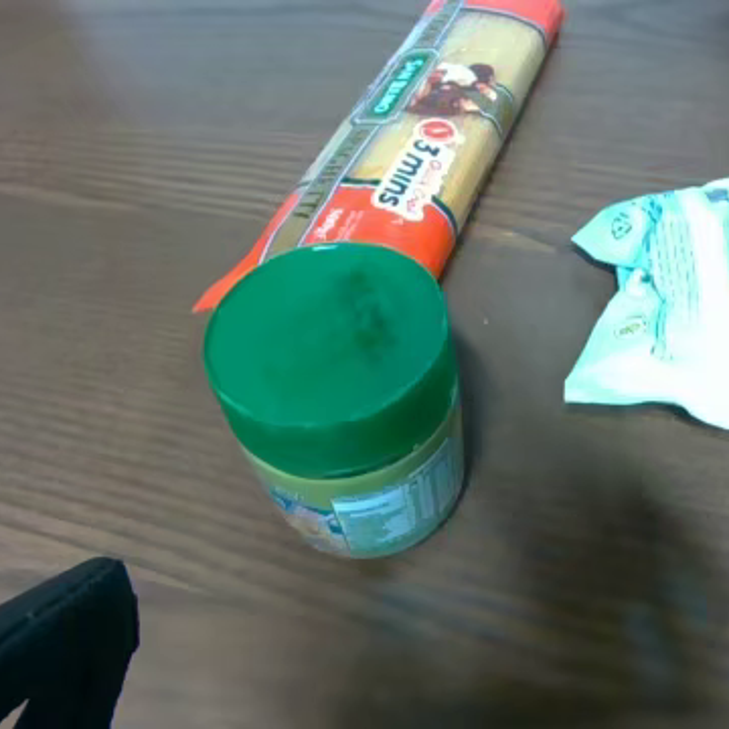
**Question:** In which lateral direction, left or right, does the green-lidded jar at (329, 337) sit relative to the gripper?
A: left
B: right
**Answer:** A

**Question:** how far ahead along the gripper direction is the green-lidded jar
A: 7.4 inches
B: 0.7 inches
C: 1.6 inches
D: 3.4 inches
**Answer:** D

